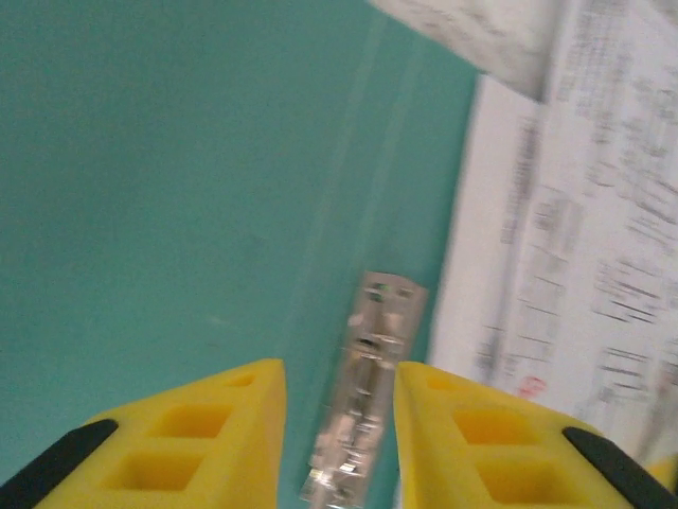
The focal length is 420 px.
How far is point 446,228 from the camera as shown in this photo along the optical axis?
19.1 centimetres

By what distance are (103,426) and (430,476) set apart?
0.167 ft

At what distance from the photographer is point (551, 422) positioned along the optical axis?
65mm

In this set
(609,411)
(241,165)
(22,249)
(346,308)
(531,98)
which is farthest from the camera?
(609,411)

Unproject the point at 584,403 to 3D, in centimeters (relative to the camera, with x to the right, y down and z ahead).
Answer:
(14.5, 8.9, 24.1)

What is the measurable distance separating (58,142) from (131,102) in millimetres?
26

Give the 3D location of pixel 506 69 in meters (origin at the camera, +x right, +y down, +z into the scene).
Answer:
(0.083, -0.090, 0.203)

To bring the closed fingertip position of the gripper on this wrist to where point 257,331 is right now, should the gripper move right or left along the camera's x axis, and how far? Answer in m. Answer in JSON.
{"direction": "left", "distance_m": 0.031}

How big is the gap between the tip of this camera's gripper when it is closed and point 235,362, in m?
0.071

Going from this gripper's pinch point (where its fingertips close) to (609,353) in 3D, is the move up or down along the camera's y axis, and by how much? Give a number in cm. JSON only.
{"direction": "down", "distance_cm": 3.1}

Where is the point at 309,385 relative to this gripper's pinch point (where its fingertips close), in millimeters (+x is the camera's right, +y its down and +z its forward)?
(-12, 24, 71)

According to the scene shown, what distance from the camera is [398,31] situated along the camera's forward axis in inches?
6.92

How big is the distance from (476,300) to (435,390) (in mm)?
135

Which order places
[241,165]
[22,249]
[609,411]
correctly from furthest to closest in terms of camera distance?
[609,411], [241,165], [22,249]

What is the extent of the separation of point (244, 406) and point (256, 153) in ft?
0.345

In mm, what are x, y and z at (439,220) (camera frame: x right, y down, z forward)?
(46, -15, 189)

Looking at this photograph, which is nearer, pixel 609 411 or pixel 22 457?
pixel 22 457

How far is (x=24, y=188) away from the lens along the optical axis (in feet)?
0.408

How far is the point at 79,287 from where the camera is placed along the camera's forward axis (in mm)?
132

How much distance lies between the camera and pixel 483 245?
0.202 metres

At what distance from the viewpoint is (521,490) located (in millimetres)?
60

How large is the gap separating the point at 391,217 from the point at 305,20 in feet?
0.278

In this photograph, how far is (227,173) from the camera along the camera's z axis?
14.9 cm

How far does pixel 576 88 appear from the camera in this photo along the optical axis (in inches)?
8.82

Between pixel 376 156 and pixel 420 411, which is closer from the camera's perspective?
pixel 420 411

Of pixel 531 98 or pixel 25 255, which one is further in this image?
pixel 531 98

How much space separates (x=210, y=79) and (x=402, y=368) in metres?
0.118
